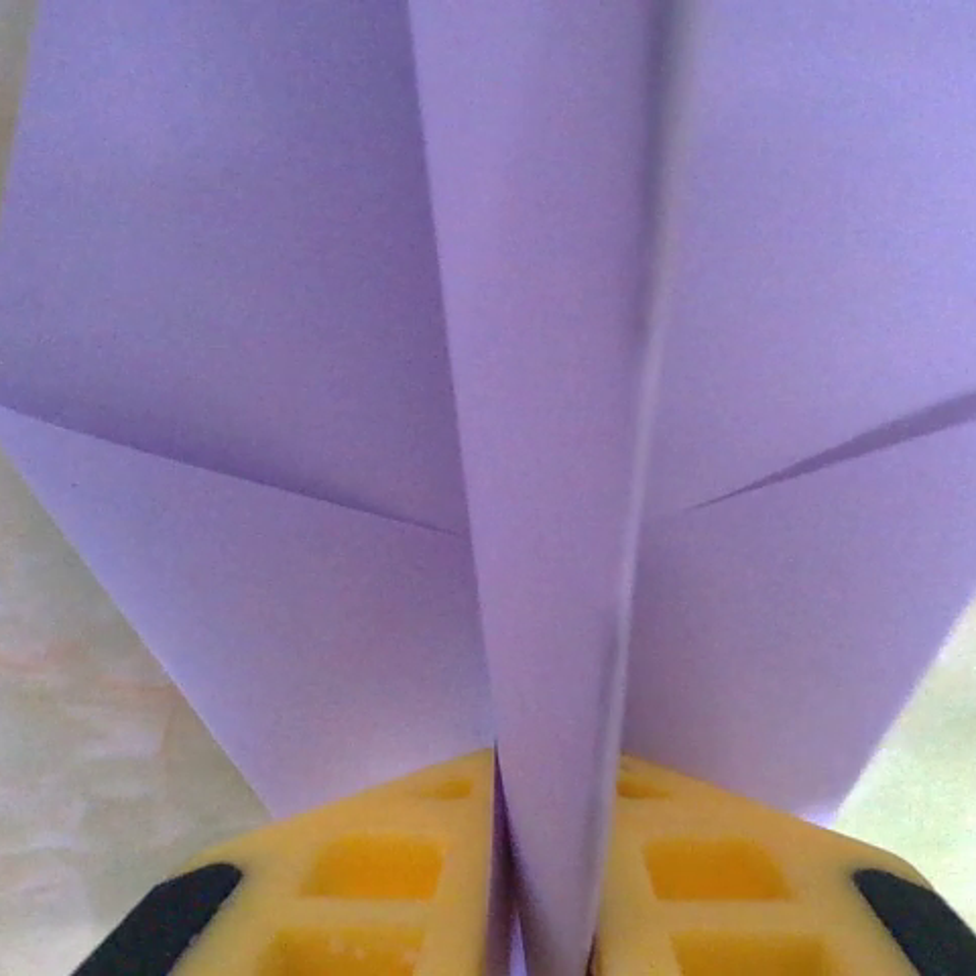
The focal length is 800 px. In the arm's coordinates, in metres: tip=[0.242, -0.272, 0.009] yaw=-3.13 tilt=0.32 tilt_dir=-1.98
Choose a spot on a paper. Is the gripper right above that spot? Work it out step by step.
Paper: at (804, 360)
Spot straight below the gripper: (544, 737)
Offset right in the picture ≈ 0.025 m
Offset up in the picture ≈ 0.045 m
Picture right, in the arm's axes = (cos(yaw), sin(yaw)) = (cos(-3.13), sin(-3.13)) = (-1.000, -0.012)
Picture up, in the arm's axes = (-sin(yaw), cos(yaw)) = (0.012, -1.000)
Move = offset right · picture right + offset up · picture up = 0.025 · (-1.000, -0.012) + 0.045 · (0.012, -1.000) = (-0.024, -0.045) m
Target = tip + move = (0.242, -0.272) + (-0.024, -0.045) = (0.218, -0.317) m
Distance to move = √((-0.024)² + (-0.045)²) = 0.051 m
Lined up (within 0.02 m)? 0.051 ≥ 0.02, so no
